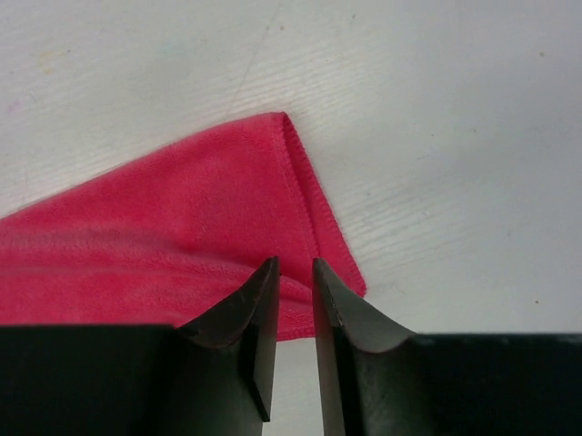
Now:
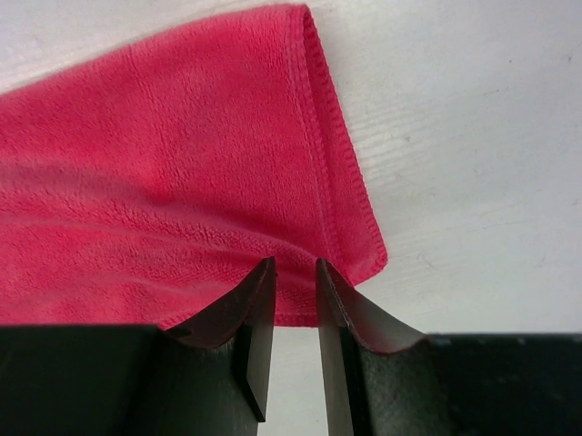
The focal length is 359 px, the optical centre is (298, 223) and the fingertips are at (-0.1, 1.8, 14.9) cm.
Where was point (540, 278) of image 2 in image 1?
[498, 298]
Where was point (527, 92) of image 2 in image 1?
[449, 154]
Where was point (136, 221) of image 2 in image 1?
[172, 263]
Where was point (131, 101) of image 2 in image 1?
[170, 180]
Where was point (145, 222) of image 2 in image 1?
[178, 264]
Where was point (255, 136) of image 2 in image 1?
[256, 199]
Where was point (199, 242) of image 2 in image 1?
[218, 278]
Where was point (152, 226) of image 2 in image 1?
[183, 267]
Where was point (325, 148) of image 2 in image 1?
[307, 205]
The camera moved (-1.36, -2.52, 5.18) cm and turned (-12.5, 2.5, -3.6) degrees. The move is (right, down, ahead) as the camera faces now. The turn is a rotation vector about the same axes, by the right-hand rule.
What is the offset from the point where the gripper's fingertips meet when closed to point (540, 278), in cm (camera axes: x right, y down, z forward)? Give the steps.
Match in image 1: (498, 298)
Lens distortion: small
Corrected for the turn = (498, 298) rotated by (12.5, -2.5, 3.6) degrees = (471, 229)
Shift in x = 471 - 540 = -69 px
Pixels from centre = 471 - 298 = 173 px
Depth = (focal length * move right - pixels from centre * move ahead) / shift = (359 * (-1.36) - 173 * 5.18) / (-69) = (-488.24 - 896.14) / (-69) = -1384.38 / (-69) = 20.1 cm
Right of the camera: about 13.8 cm
Down from the camera: about 3.1 cm
From the fingertips = (right, down, depth) - fingertips = (13.8, 3.1, 20.1) - (-0.1, 1.8, 14.9) = (13.9, 1.3, 5.2) cm
Is that point where the fingertips would close? no
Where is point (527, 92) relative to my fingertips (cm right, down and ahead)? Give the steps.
Match in image 1: (449, 154)
Lens distortion: small
Corrected for the turn = (449, 154) rotated by (12.5, -2.5, 3.6) degrees = (447, 80)
Shift in x = 447 - 527 = -80 px
Pixels from centre = 447 - 298 = 149 px
Depth = (focal length * move right - pixels from centre * move ahead) / shift = (359 * (-1.36) - 149 * 5.18) / (-80) = (-488.24 - 771.82) / (-80) = -1260.06 / (-80) = 15.8 cm
Right of the camera: about 10.3 cm
Down from the camera: about -5.9 cm
From the fingertips = (right, down, depth) - fingertips = (10.3, -5.9, 15.8) - (-0.1, 1.8, 14.9) = (10.4, -7.7, 0.9) cm
Is that point where the fingertips would close? no
